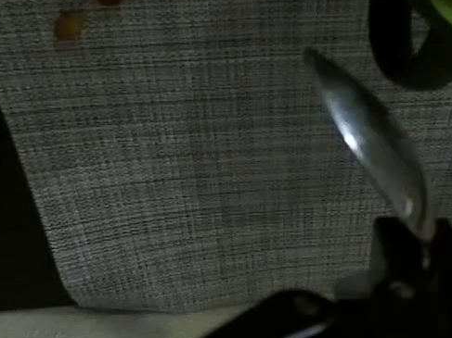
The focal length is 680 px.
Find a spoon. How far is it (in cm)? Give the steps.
Position in the image: (375, 144)
Opposite edges: (353, 154), (397, 124)
Span in pixels = √((397 − 353)² + (154 − 124)²) = 53 px
Actual span ≈ 1.3 cm
Distance = focal length × actual span / span in pixels = 680 × 1.3 / 53 = 16.7 cm
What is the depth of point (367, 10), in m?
0.317
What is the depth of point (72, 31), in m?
0.310
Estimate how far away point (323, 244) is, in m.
0.459
